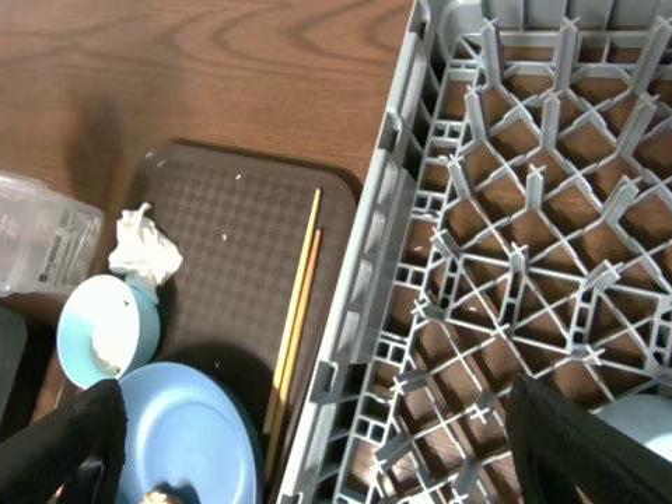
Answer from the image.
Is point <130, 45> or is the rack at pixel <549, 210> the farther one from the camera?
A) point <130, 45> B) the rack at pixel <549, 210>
A
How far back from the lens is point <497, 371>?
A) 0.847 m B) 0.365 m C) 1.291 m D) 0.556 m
B
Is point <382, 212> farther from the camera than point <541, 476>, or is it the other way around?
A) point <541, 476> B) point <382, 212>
B
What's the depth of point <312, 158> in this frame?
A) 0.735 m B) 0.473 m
B
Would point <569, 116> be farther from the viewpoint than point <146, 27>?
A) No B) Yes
A
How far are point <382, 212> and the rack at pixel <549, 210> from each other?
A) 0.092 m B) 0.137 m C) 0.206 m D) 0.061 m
B
